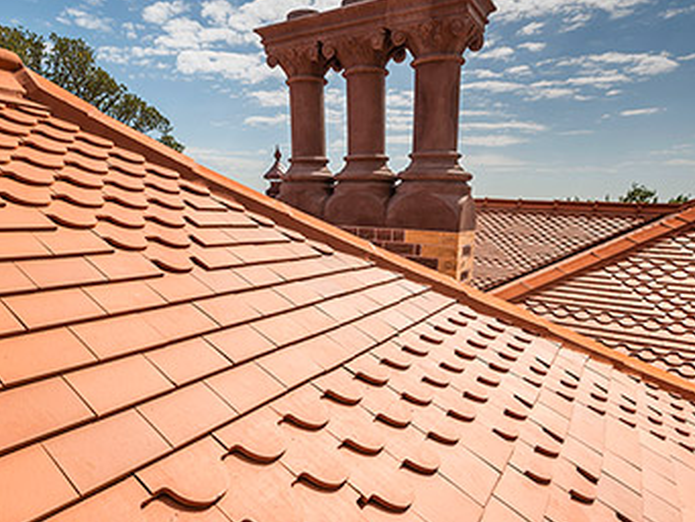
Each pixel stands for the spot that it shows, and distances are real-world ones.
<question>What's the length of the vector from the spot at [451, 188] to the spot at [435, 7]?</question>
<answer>about 5 ft</answer>
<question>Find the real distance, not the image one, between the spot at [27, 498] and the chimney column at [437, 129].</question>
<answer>about 14 ft</answer>
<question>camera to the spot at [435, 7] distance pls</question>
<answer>about 15 ft</answer>
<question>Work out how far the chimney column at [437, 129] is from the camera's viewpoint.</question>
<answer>about 16 ft</answer>
